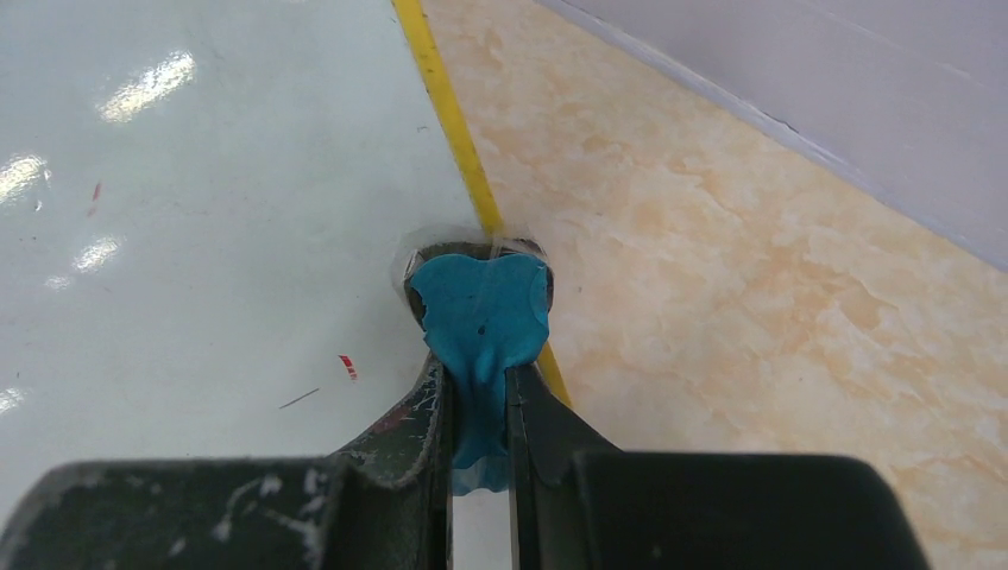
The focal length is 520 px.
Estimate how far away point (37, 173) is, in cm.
10.2
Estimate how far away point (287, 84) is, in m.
0.116
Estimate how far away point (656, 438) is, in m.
0.285
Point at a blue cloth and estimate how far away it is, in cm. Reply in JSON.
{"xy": [484, 296], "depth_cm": 11.7}
